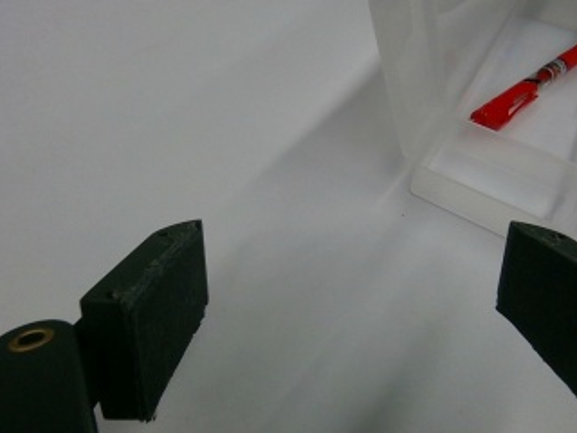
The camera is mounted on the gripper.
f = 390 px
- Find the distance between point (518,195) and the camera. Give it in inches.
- 7 inches
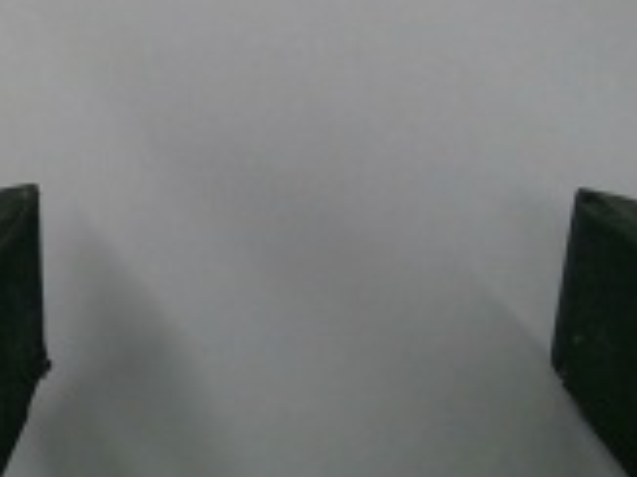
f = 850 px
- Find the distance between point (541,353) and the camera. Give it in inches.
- 4 inches
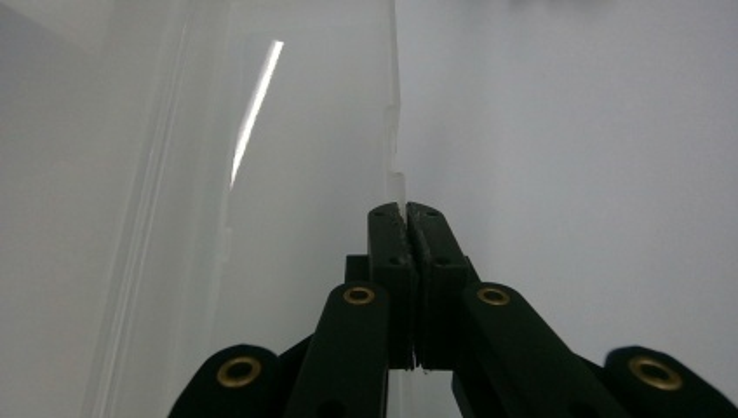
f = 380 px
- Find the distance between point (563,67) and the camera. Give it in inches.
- 7 inches
